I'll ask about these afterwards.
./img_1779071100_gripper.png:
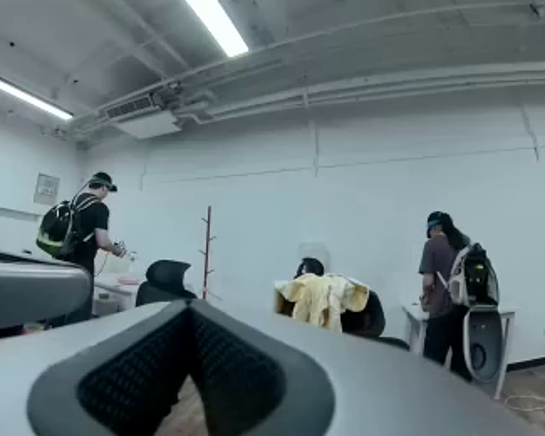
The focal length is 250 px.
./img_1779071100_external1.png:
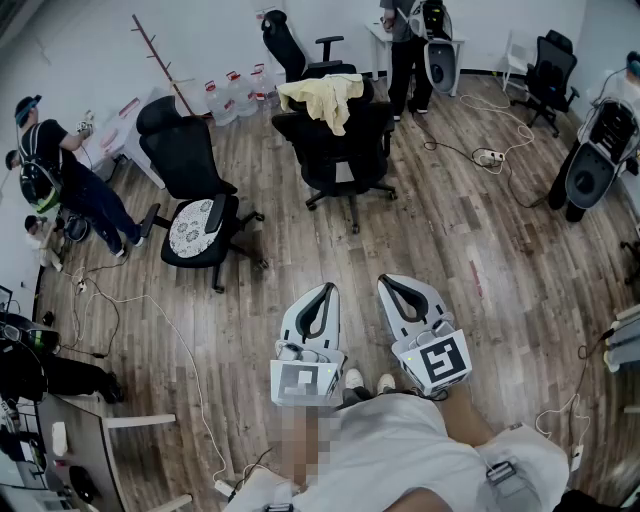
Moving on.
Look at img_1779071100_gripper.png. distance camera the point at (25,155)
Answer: Approx. 2.70 meters
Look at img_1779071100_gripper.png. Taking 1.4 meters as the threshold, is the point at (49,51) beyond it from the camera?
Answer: Yes
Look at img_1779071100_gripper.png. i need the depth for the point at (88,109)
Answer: Approx. 2.74 meters
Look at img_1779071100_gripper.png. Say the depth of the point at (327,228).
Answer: Approx. 2.71 meters
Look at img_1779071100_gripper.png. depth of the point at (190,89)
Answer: Approx. 2.66 meters
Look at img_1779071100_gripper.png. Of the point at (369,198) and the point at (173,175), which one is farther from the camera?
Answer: The point at (173,175)
